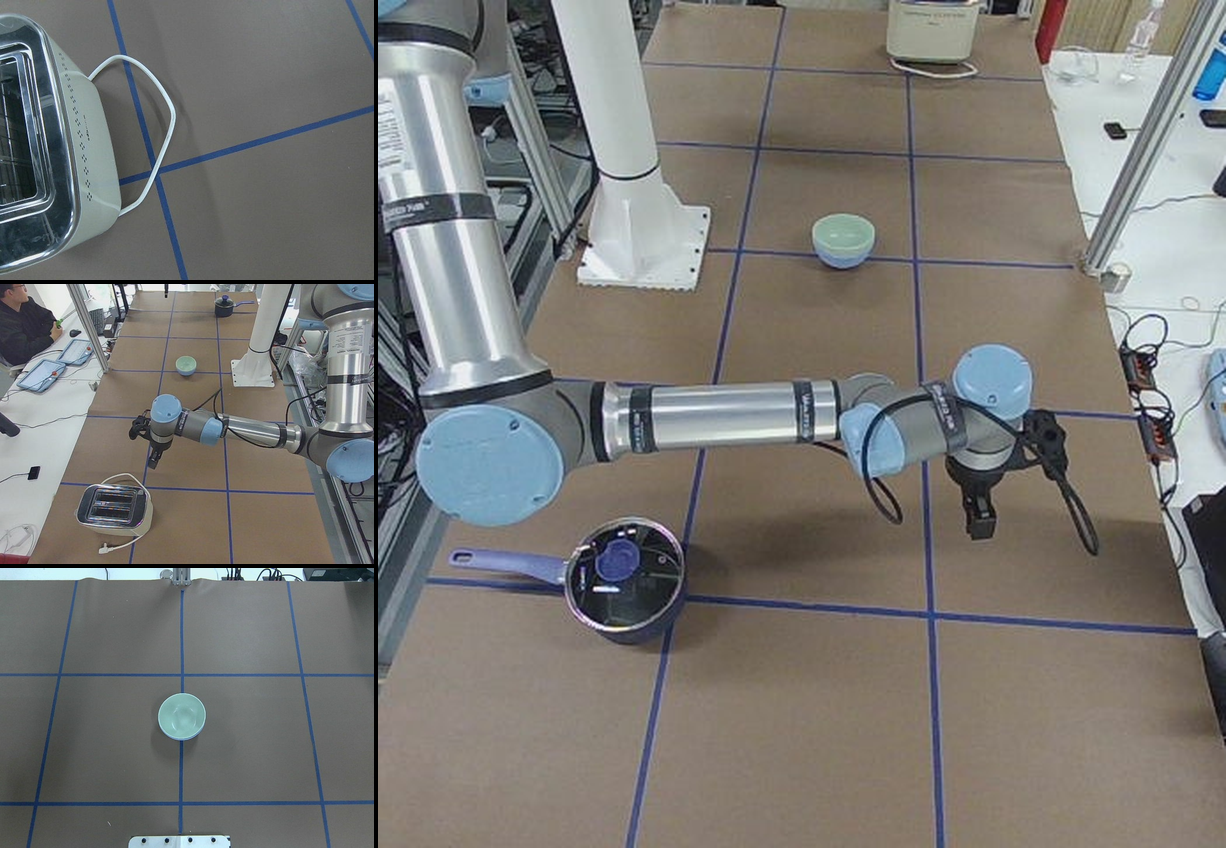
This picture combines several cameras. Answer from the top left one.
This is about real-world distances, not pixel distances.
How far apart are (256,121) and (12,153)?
33.6 centimetres

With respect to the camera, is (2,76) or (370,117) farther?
(370,117)

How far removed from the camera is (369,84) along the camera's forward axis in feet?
1.451

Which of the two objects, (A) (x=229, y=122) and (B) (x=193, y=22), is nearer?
(A) (x=229, y=122)

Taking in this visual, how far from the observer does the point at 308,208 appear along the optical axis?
1.350 ft

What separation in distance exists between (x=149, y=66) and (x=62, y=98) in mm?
215

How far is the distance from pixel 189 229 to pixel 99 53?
326 millimetres

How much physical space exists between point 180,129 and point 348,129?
268mm

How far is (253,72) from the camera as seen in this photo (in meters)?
0.450

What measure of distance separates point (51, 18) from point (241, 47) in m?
0.335

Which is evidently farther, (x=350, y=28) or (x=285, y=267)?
(x=350, y=28)

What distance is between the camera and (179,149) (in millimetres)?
431

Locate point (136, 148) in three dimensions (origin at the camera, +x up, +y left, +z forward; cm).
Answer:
(-1.2, 8.0, 43.2)

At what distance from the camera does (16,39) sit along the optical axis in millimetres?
269

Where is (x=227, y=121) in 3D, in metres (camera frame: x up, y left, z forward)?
(0.032, -0.065, 0.437)

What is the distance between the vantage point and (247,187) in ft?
1.373

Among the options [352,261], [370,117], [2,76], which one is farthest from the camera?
[370,117]

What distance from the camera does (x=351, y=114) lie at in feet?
1.426

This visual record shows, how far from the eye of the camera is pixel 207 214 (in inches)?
16.25

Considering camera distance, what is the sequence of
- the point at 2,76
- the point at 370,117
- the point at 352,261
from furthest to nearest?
the point at 370,117, the point at 352,261, the point at 2,76

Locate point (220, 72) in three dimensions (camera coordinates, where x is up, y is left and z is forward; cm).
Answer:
(11.4, -5.5, 45.1)

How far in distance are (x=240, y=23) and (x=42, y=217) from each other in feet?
1.363

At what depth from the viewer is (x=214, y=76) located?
0.450 m
